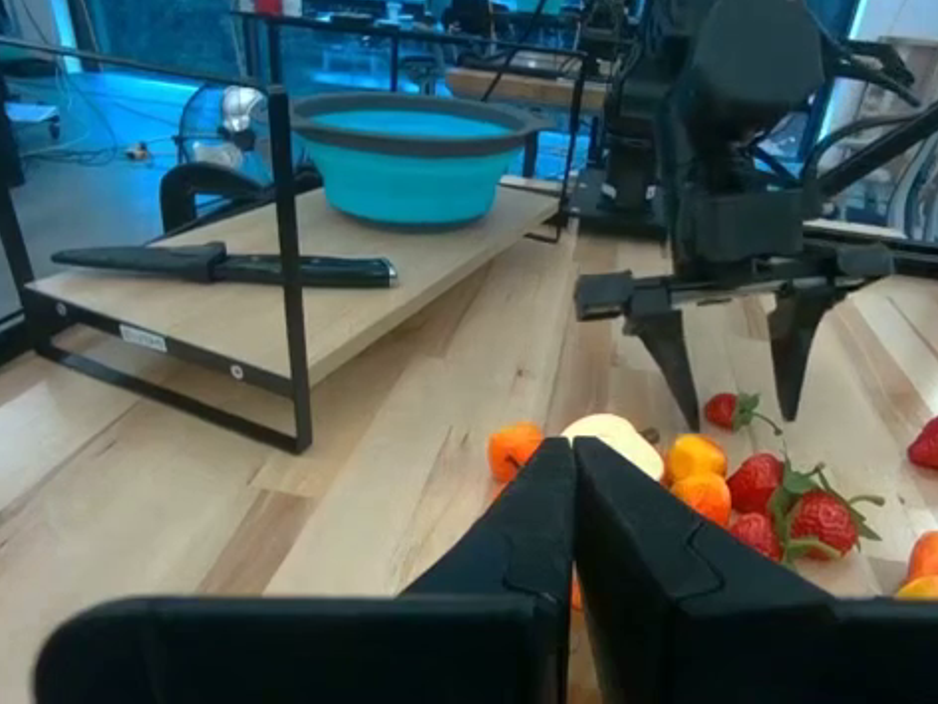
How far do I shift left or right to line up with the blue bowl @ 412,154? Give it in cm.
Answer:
8.9 centimetres left.
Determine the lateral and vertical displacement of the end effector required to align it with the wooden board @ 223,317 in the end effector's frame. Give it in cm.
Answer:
18.3 centimetres left, then 5.1 centimetres down.
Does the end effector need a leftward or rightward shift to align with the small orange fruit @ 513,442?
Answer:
Left.
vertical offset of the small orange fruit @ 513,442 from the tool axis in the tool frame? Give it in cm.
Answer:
9.9 centimetres down.
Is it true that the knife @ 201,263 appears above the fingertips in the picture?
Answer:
Yes.
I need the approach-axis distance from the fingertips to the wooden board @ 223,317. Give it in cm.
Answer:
25.8 centimetres.
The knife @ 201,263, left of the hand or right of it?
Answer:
Left.
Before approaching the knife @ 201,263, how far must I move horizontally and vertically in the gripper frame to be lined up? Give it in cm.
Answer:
21.2 centimetres left, then 2.9 centimetres down.
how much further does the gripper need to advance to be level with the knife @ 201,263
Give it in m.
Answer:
0.301 metres.
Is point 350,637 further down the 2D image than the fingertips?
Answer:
Yes.
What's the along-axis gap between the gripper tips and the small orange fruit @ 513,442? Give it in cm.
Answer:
19.6 centimetres.
